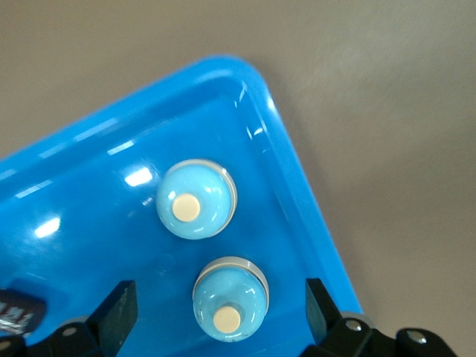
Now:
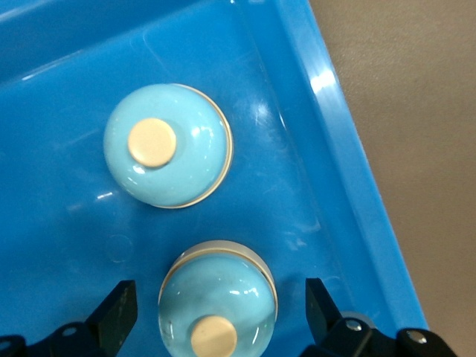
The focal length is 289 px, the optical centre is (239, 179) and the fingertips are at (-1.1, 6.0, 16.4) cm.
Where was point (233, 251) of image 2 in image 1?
[238, 264]
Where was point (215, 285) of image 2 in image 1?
[227, 287]
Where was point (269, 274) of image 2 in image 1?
[264, 277]
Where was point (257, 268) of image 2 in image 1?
[254, 276]
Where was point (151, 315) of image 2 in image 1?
[187, 305]
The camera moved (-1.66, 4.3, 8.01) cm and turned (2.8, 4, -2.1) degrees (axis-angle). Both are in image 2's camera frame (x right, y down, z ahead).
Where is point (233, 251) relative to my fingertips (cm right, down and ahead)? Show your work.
Match in image 1: (238, 264)
Lens distortion: small
Corrected for the turn = (238, 264) rotated by (-2.8, -4, 2.1) degrees = (214, 279)
Shift in y = 279 - 251 = 28 px
Pixels from centre = 279 - 179 = 100 px
Depth = (focal length · move down - pixels from centre · move ahead) / shift = (289 · 4.3 - 100 · 8.01) / 28 = (1242.7 - 801) / 28 = 441.7 / 28 = 15.8 cm
Right of the camera = (x - centre x) · depth / focal length = (233 - 239) · 15.8 / 289 = -0.3 cm
Down from the camera = (y - centre y) · depth / focal length = (251 - 179) · 15.8 / 289 = 3.9 cm
Offset = (right, down, depth) - fingertips = (-0.3, 3.9, 15.8) - (-1.1, 6.0, 16.4) = (0.8, -2.1, -0.6) cm
If I closed now, would that point be between the fingertips? no
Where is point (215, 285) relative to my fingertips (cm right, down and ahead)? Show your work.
Match in image 1: (227, 287)
Lens distortion: small
Corrected for the turn = (227, 287) rotated by (-2.8, -4, 2.1) degrees = (202, 303)
Shift in y = 303 - 285 = 18 px
Pixels from centre = 303 - 179 = 124 px
Depth = (focal length · move down - pixels from centre · move ahead) / shift = (289 · 4.3 - 124 · 8.01) / 18 = (1242.7 - 993.24) / 18 = 249.46 / 18 = 13.9 cm
Right of the camera = (x - centre x) · depth / focal length = (215 - 239) · 13.9 / 289 = -1.2 cm
Down from the camera = (y - centre y) · depth / focal length = (285 - 179) · 13.9 / 289 = 5.1 cm
Offset = (right, down, depth) - fingertips = (-1.2, 5.1, 13.9) - (-1.1, 6.0, 16.4) = (-0.1, -0.9, -2.5) cm
If I closed now, would that point be between the fingertips? maybe
